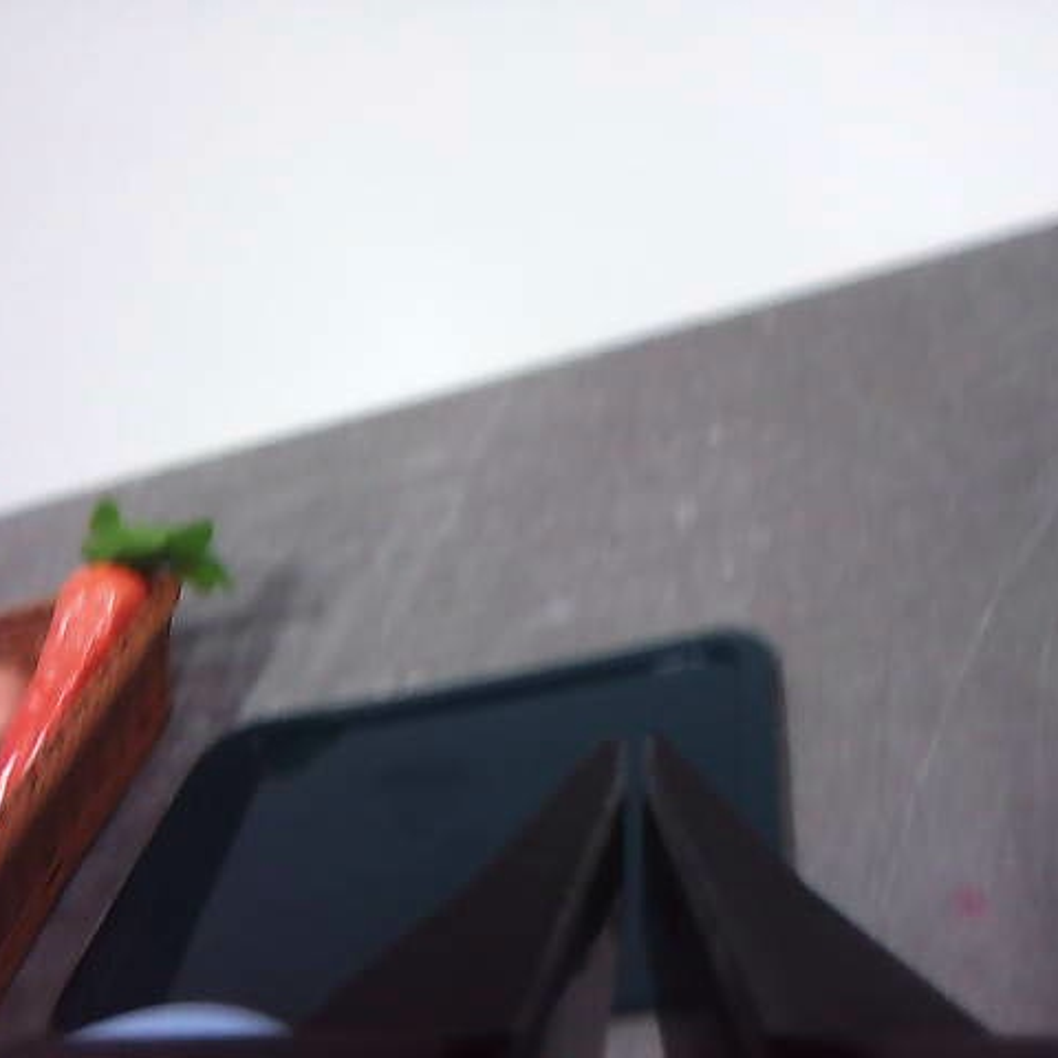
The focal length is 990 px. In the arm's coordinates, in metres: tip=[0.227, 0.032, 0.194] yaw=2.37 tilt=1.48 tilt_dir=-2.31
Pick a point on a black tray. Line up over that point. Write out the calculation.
Black tray: pixel (457, 818)
Spot straight below the gripper: below the picture
Offset right in the picture ~ -0.130 m
Offset up in the picture ~ 0.192 m
Picture right, in the arm's axes = (cos(yaw), sin(yaw)) = (cos(2.37), sin(2.37)) = (-0.717, 0.697)
Picture up, in the arm's axes = (-sin(yaw), cos(yaw)) = (-0.697, -0.717)
Move = offset right * picture right + offset up * picture up = -0.130 * (-0.717, 0.697) + 0.192 * (-0.697, -0.717) = (-0.041, -0.228) m
New position = tip + move = (0.227, 0.032) + (-0.041, -0.228) = (0.186, -0.196) m
Distance to move = sqrt((-0.041)**2 + (-0.228)**2) = 0.232 m
Already lined up (within 0.02 m)? 0.232 >= 0.02, so no
